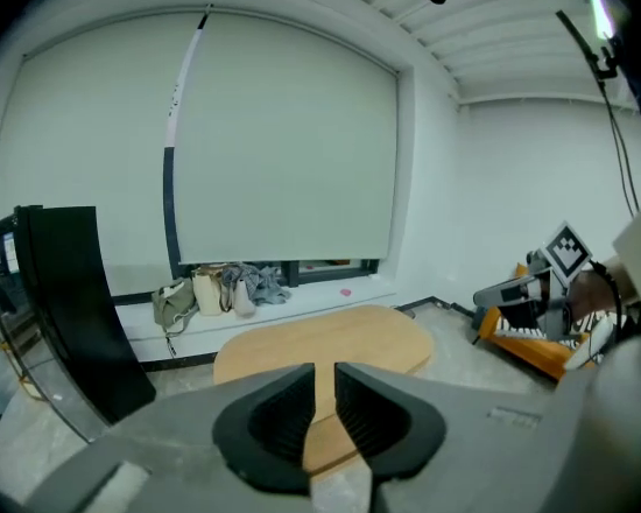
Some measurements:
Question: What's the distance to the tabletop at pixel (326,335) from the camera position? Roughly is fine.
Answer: The tabletop at pixel (326,335) is at a depth of 30 in.

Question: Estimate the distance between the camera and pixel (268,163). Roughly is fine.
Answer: Pixel (268,163) appears at a camera distance of 41 in.

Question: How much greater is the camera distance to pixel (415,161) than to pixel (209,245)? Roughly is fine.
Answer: From the viewpoint, pixel (415,161) is farther than pixel (209,245) by approximately 11 in.

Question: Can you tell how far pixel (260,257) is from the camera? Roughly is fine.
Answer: From the lens, pixel (260,257) is about 47 in away.

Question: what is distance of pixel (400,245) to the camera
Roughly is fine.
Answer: The image puts pixel (400,245) at a depth of 59 in.

